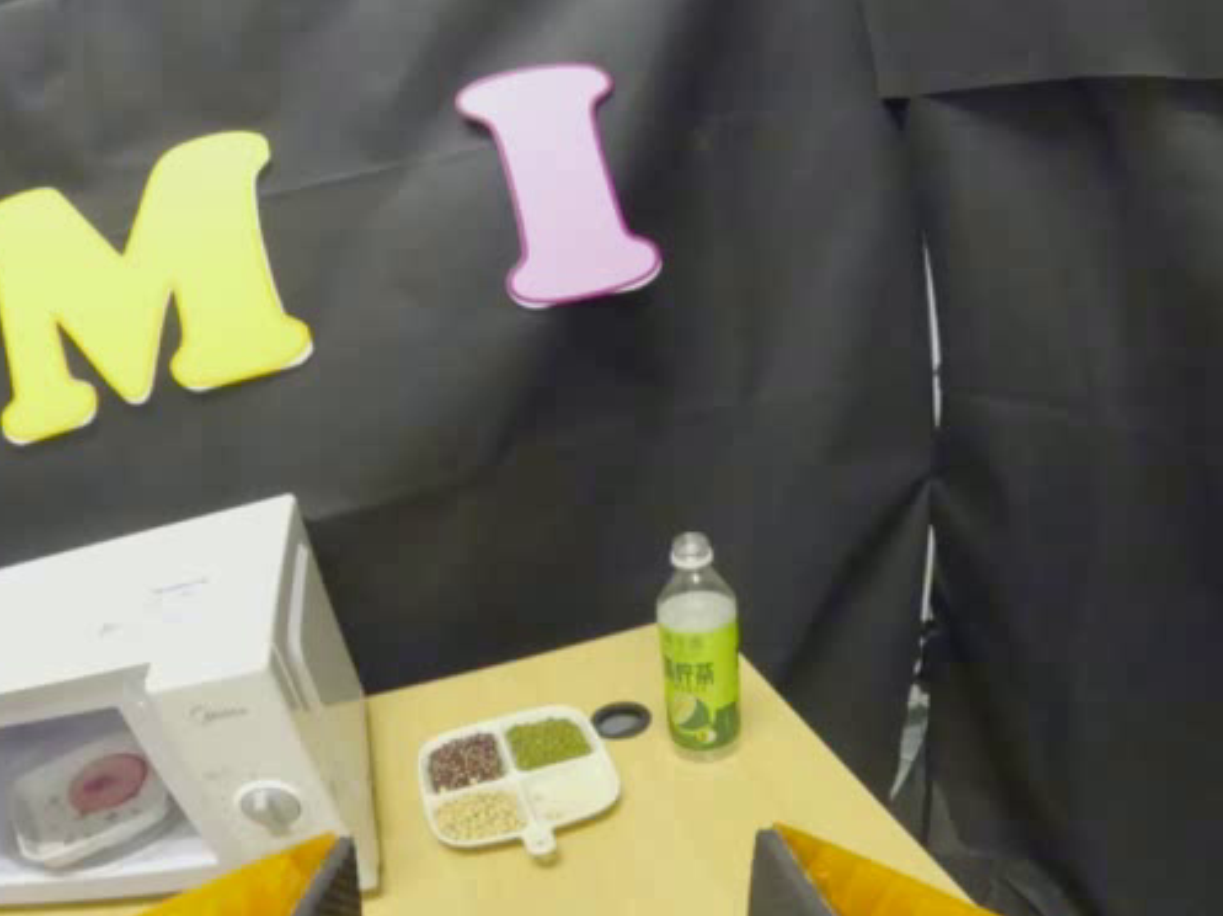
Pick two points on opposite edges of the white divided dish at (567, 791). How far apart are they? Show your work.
Actual span ~ 16.4 cm
Edge pixels: (424, 812), (611, 765)
Apparent span = sqrt((611 - 424)**2 + (812 - 765)**2) = 193 px
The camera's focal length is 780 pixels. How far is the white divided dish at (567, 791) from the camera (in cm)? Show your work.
Distance from the camera = focal length * actual span / apparent span = 780 * 16.4 / 193 = 66.3 cm
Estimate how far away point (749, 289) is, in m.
0.834
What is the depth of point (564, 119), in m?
0.720
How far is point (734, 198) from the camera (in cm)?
78.8
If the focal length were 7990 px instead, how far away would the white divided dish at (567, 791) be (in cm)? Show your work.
Distance from the camera = focal length * actual span / apparent span = 7990 * 16.4 / 193 = 678.9 cm
